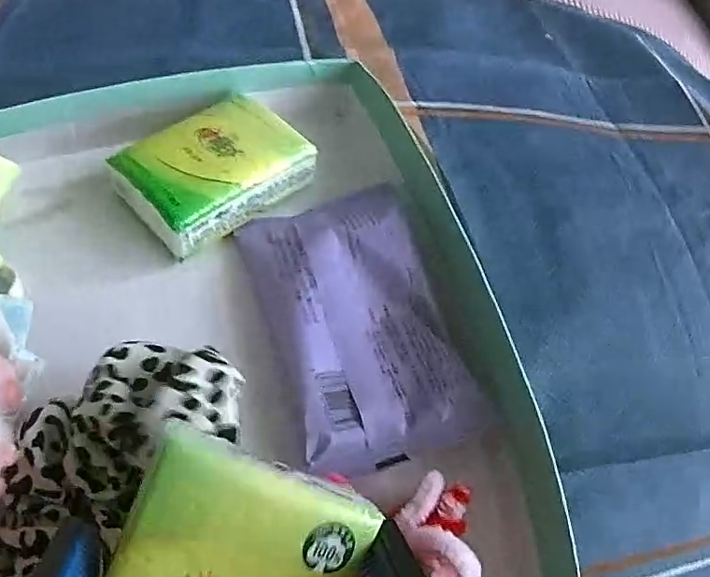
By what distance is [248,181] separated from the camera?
197 mm

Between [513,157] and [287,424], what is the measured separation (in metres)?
0.164

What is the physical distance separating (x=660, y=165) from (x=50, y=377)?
0.986 ft

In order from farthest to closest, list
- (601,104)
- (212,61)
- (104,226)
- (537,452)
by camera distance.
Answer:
(601,104), (212,61), (104,226), (537,452)

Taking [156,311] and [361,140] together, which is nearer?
[156,311]

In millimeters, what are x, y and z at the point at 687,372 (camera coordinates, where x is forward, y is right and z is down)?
(208, 139, 28)

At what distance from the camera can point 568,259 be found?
227mm

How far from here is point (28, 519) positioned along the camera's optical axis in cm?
11.6

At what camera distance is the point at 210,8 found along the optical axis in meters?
0.303

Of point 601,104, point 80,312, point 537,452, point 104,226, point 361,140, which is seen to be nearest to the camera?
point 537,452

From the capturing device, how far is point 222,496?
0.100 m

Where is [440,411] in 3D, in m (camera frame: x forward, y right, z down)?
(0.174, 0.027, 0.037)

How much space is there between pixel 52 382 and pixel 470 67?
0.844 feet

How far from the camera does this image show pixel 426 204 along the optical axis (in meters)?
0.209

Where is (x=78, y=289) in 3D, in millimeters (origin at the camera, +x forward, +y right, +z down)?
(186, -96, -2)

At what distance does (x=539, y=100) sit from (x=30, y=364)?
10.67 inches

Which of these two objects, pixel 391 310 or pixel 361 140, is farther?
pixel 361 140

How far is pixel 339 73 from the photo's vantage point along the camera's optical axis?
23.9 centimetres

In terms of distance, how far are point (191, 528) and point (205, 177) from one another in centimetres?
12.9

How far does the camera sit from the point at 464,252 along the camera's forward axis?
0.192 m

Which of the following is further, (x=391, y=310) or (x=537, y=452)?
(x=391, y=310)

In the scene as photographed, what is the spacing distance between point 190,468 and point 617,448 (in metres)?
0.155

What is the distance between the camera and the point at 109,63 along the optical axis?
260 mm
